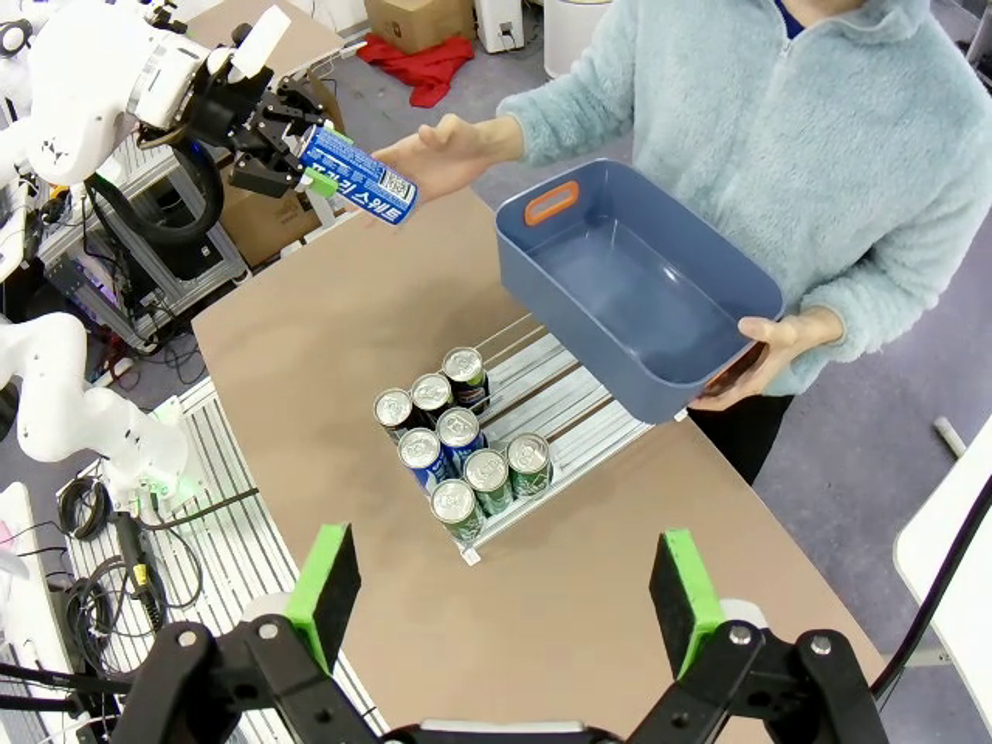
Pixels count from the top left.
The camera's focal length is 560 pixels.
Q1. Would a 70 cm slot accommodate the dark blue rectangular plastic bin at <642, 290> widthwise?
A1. Yep

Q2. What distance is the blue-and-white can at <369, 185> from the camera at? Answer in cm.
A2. 51.9 cm

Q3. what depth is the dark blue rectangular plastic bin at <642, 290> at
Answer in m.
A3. 0.614 m

